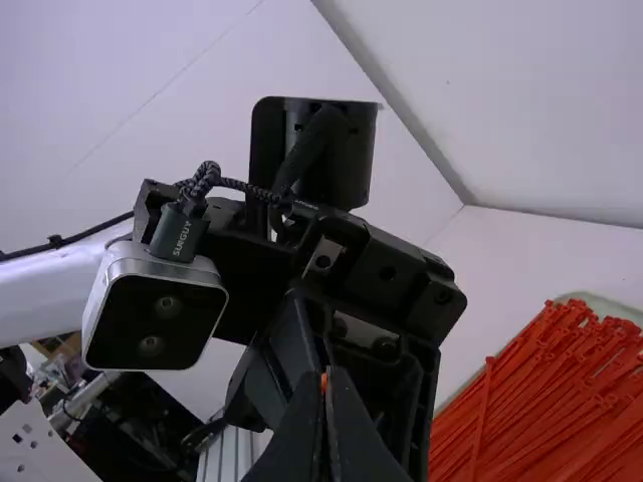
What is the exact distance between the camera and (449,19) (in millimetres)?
576

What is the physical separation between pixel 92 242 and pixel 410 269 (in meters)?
0.208

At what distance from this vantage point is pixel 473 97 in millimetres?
662

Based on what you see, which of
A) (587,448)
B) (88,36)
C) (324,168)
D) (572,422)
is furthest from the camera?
(88,36)

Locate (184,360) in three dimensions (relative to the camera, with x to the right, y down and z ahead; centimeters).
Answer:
(-5.4, 4.5, 15.2)

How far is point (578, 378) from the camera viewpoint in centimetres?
41.0

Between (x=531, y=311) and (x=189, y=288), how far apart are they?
1.716 feet

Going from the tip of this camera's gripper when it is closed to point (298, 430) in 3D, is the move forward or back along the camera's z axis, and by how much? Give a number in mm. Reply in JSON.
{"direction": "back", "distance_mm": 30}

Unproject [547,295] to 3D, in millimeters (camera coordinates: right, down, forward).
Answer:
(309, 69, 540)

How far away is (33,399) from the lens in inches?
13.38

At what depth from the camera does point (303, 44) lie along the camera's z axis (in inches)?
31.04

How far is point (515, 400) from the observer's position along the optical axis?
439mm

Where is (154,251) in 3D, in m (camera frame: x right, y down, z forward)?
(-0.059, 0.002, 0.137)

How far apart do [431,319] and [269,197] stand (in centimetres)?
9.1

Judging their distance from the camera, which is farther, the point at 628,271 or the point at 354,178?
the point at 628,271

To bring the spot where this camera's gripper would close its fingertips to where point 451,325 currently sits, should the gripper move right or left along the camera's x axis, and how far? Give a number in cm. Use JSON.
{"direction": "right", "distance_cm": 5.1}

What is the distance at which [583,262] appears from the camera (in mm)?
545

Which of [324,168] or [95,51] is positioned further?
[95,51]

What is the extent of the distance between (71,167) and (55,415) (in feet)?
4.983

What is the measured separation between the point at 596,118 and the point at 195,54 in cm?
67.0

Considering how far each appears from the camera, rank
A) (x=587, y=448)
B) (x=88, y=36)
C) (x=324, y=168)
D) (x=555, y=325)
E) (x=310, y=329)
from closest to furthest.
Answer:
(x=310, y=329)
(x=324, y=168)
(x=587, y=448)
(x=555, y=325)
(x=88, y=36)

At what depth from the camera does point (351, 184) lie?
0.705 feet

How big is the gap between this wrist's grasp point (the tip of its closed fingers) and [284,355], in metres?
0.044

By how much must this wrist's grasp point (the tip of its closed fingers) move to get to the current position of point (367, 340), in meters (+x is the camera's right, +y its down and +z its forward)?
(0.016, 0.001, 0.053)

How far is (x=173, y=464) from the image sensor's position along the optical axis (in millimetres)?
1962

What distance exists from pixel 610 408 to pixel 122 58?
0.881m

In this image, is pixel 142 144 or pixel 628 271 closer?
pixel 628 271
